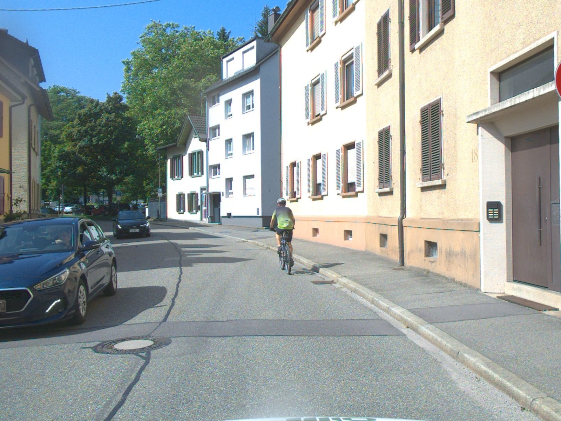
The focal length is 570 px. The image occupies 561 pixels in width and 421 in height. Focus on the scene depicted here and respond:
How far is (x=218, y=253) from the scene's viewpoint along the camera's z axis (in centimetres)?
1934

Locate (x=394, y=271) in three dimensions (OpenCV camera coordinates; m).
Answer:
(2.47, 1.25, 12.18)

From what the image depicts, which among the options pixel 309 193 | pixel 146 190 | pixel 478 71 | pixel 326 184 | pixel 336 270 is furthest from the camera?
pixel 146 190

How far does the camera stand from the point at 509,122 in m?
8.60

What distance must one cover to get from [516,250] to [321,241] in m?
12.6

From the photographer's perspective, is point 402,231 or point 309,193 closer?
point 402,231

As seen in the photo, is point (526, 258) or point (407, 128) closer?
point (526, 258)

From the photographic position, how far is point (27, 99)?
26459 mm

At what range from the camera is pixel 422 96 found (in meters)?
12.1

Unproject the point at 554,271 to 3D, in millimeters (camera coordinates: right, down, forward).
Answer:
(3854, 821, 7834)

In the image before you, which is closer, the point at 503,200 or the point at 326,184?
the point at 503,200

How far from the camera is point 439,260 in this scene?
11.1m

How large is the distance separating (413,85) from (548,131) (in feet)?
16.7

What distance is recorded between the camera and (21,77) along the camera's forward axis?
83.3ft

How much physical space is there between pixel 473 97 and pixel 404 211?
408 centimetres

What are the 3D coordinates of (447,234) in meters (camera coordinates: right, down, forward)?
(3.16, 0.43, 10.61)

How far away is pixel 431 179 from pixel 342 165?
25.4ft

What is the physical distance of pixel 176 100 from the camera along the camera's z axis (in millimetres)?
63944

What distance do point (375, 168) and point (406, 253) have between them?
3.64 m

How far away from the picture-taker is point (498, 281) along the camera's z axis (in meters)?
8.96

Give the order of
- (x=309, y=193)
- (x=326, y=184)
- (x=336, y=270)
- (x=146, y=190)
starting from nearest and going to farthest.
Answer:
1. (x=336, y=270)
2. (x=326, y=184)
3. (x=309, y=193)
4. (x=146, y=190)

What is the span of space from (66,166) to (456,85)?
225 feet

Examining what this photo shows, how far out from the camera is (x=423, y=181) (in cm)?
1185
